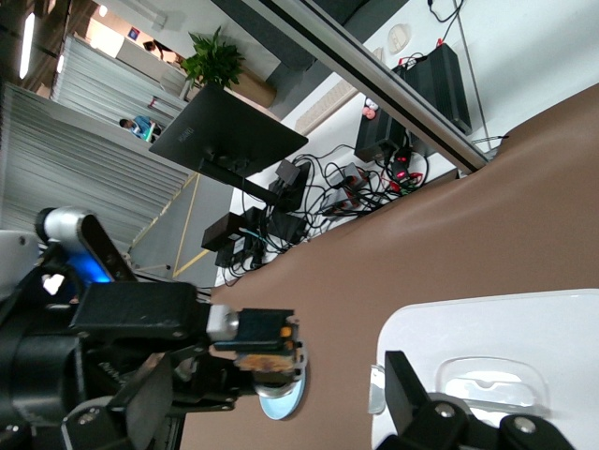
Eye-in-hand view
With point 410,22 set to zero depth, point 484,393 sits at -65.2 centimeters.
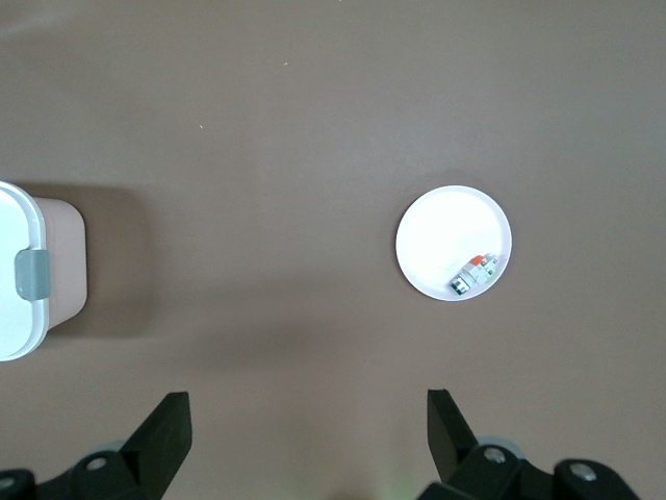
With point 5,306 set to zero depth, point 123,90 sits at 11.8 centimeters.
